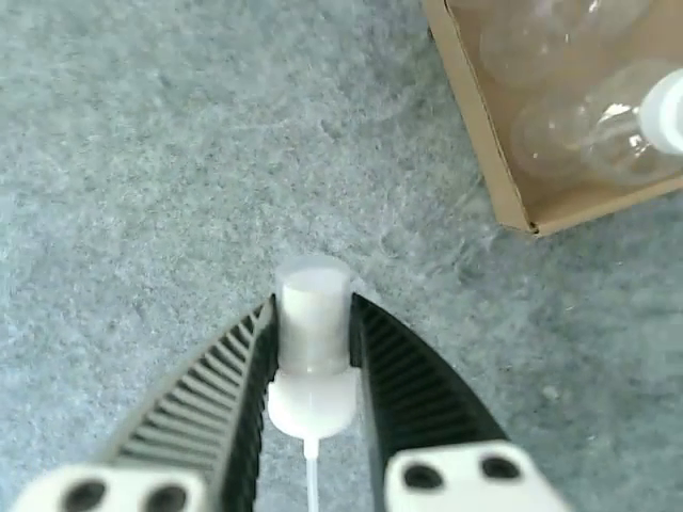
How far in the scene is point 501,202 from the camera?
22.4 cm

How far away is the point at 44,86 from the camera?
0.253m

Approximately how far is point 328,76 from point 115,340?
18.6 centimetres

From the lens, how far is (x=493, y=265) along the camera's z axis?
0.244m

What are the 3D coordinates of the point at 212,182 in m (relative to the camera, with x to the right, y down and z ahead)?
(-0.067, -0.041, 0.253)

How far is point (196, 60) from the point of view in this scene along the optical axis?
0.240 meters

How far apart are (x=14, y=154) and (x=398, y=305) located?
0.730 ft

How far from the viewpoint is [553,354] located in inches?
9.85

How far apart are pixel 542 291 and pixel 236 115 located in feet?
0.585

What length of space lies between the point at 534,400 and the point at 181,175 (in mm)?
221

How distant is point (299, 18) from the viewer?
231 millimetres

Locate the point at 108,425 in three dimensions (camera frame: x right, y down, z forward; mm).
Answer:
(-135, 96, 282)

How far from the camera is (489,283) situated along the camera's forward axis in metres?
0.246

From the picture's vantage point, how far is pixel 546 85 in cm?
22.4

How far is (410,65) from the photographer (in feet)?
0.761

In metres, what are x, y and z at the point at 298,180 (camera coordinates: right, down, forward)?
(-0.022, -0.041, 0.246)

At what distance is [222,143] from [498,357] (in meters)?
0.182

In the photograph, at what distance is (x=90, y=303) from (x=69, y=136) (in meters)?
0.092
